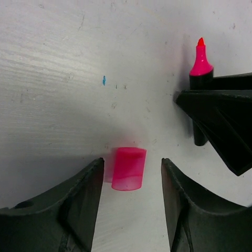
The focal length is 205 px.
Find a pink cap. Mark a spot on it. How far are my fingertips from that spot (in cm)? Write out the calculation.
Where the fingertips would meet: at (134, 161), depth ≈ 14.8 cm
Pink cap: at (128, 168), depth ≈ 15.4 cm
Ahead = object depth − fingertip depth = 15.4 − 14.8 = 0.6 cm
Right of the fingertips ≈ -0.5 cm
Down from the fingertips ≈ 0.6 cm
Distance = √(ahead² + right² + down²) = √(0.6² + (-0.5)² + 0.6²) = 1.0 cm
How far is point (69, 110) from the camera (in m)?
0.129
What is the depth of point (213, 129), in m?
0.167
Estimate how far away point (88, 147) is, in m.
0.143
